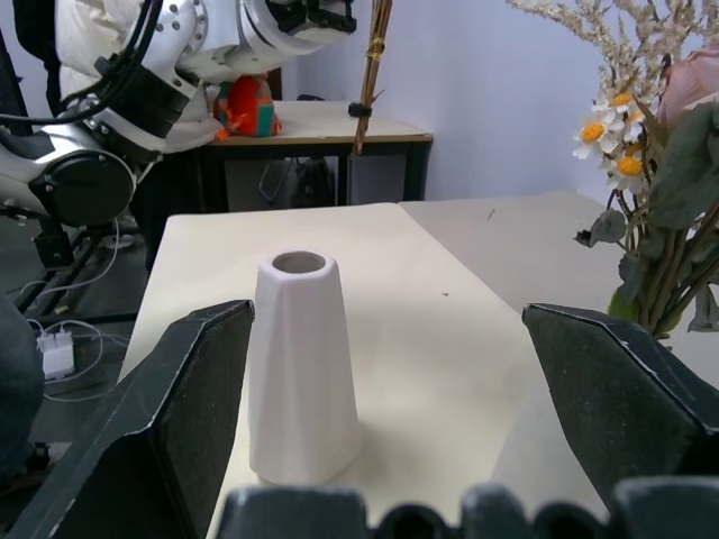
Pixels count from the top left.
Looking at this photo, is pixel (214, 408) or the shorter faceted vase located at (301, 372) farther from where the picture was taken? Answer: The shorter faceted vase located at (301, 372).
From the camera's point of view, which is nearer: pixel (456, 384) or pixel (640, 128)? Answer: Pixel (640, 128).
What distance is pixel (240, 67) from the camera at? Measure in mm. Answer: Roughly 351 mm.
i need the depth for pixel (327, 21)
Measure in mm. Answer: Roughly 286 mm.
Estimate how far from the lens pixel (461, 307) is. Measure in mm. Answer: Roughly 498 mm.
